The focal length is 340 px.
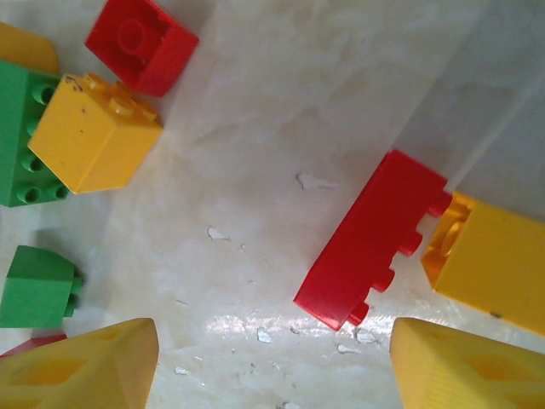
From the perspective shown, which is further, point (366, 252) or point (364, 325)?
point (364, 325)

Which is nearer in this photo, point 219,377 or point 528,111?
point 528,111

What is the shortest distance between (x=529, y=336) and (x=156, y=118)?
0.184 m

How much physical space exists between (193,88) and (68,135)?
2.22 inches

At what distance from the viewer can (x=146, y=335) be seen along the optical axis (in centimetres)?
8.6

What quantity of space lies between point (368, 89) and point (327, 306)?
0.085m

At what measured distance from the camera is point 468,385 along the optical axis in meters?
0.060

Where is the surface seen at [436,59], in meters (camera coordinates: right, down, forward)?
(0.061, -0.056, 0.124)

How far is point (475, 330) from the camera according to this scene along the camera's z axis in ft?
0.440

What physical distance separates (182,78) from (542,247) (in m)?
0.151

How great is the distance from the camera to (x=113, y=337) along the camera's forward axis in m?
0.078

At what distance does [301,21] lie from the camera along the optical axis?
0.135m

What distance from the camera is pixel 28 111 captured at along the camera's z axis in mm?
145

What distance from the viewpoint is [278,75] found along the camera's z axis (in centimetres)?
14.1

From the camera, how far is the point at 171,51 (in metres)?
0.135

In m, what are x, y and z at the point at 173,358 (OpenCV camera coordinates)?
(-0.054, 0.081, 0.180)

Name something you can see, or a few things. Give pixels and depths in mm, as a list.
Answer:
- long red brick (375, 243): 110 mm
- yellow brick (494, 256): 100 mm

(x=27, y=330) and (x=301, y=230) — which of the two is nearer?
(x=301, y=230)
